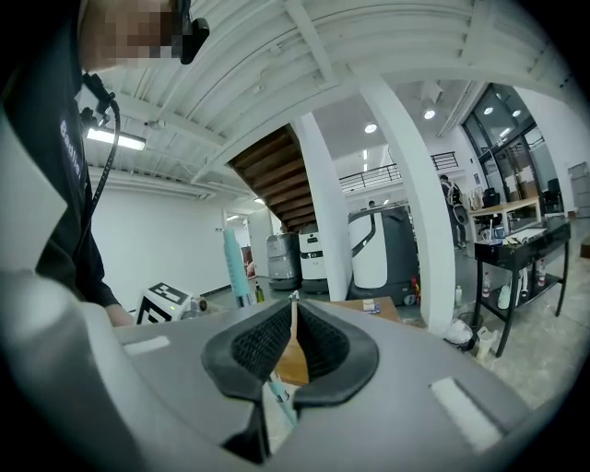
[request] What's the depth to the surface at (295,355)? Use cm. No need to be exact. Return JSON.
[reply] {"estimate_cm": 43}
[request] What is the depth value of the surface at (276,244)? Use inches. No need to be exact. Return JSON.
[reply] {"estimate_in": 101}
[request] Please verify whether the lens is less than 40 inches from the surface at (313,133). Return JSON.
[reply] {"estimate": false}
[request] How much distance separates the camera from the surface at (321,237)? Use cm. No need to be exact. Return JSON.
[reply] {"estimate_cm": 134}
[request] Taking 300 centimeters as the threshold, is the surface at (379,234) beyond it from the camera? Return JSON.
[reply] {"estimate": false}
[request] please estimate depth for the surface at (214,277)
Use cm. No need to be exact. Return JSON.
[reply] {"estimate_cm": 290}
